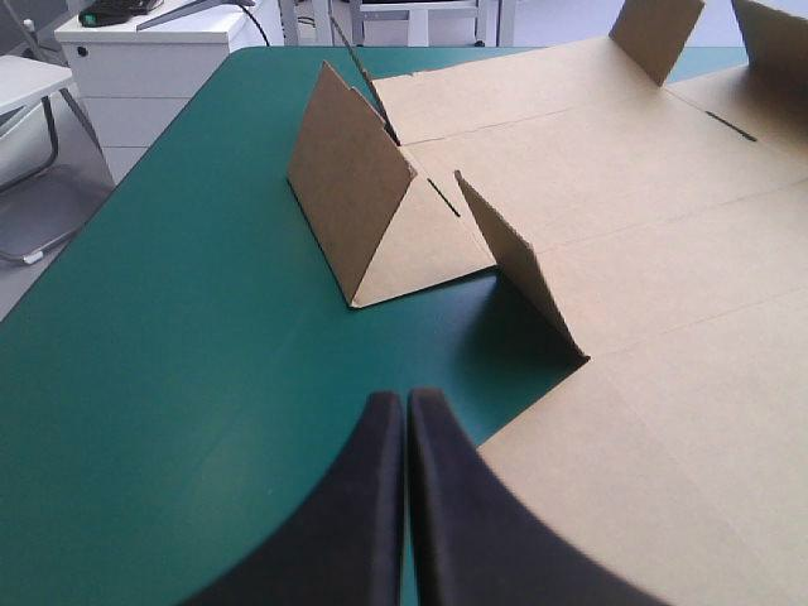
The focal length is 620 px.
Depth-wise, along the approach, the sheet at (657, 317) lies in front of the fingers by 24.6 centimeters.
The side-to-side move that centers the gripper on the sheet at (657, 317) is 15.8 centimeters to the right.
